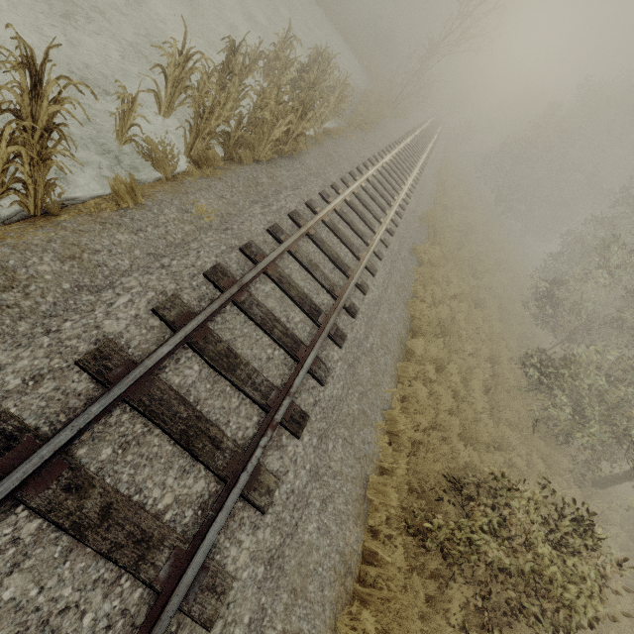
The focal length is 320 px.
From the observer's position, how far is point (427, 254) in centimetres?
1195

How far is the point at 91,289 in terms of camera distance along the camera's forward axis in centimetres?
367

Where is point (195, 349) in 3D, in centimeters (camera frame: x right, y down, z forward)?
(-149, 40, 390)

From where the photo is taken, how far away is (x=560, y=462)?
1068 cm

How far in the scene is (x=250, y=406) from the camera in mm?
4047

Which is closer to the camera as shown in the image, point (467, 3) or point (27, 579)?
point (27, 579)

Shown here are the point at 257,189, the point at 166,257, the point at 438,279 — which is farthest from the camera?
the point at 438,279

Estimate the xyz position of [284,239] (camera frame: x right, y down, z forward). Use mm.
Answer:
(-638, -1540, 6277)

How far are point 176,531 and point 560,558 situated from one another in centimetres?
556

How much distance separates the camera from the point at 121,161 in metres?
5.85

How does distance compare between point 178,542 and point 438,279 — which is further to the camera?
point 438,279

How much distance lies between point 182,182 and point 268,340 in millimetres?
3527

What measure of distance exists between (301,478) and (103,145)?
6617 millimetres

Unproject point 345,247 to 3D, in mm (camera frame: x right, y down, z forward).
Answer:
(705, -1744, 7918)

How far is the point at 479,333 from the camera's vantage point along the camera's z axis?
1286 cm

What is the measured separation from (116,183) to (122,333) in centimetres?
237

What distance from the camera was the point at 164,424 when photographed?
10.7ft

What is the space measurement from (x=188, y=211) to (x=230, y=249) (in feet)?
3.09

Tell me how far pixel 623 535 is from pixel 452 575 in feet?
34.0

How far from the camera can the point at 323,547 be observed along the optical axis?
390 centimetres

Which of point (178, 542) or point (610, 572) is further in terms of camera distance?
point (610, 572)

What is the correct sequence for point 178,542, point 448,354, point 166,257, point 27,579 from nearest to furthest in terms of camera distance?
point 27,579 → point 178,542 → point 166,257 → point 448,354

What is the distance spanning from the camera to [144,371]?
3.22 meters
